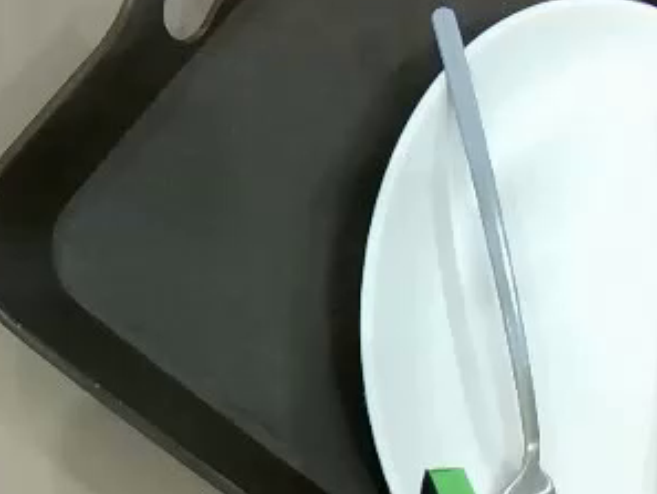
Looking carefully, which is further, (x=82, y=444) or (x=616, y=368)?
(x=616, y=368)

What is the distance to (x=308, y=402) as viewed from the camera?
253 millimetres

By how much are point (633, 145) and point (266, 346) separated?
6.53 inches

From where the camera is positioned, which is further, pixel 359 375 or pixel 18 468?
pixel 359 375

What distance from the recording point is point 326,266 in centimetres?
26.1

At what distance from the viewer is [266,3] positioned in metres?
0.262

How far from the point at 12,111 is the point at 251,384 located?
115 millimetres

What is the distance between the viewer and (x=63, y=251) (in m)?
0.231

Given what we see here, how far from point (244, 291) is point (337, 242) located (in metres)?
0.036

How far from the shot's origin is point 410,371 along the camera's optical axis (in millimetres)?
243

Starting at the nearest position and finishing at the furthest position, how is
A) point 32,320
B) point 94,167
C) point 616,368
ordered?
point 32,320 → point 94,167 → point 616,368

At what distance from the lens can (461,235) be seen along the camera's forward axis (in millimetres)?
258

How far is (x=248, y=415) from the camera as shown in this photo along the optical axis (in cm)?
24.4

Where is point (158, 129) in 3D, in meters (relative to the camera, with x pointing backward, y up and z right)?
(-0.244, 0.037, -0.052)

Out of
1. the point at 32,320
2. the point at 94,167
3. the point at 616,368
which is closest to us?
the point at 32,320

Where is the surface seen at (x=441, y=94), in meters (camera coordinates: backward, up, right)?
(-0.257, 0.049, 0.037)

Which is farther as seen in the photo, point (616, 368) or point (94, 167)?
point (616, 368)

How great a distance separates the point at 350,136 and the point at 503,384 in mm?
98

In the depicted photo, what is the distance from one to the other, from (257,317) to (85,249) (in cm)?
5.8

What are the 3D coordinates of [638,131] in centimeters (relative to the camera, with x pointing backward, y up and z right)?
(-30.3, 4.6, 12.4)

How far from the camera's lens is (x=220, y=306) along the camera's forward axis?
244mm

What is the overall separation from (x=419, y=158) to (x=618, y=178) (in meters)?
0.094

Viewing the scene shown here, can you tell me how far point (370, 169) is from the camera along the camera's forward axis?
272mm
